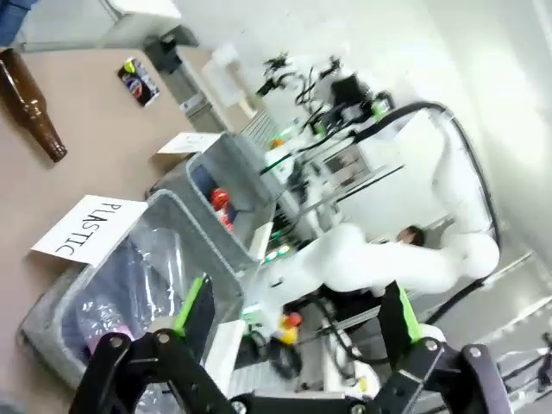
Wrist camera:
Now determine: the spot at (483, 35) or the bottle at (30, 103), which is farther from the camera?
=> The spot at (483, 35)
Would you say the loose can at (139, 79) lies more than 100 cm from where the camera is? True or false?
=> False
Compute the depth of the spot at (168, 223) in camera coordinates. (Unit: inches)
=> 17 in
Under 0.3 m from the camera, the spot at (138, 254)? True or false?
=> False
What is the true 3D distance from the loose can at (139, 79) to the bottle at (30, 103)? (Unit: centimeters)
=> 32 cm
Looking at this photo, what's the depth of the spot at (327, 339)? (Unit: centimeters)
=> 107 cm
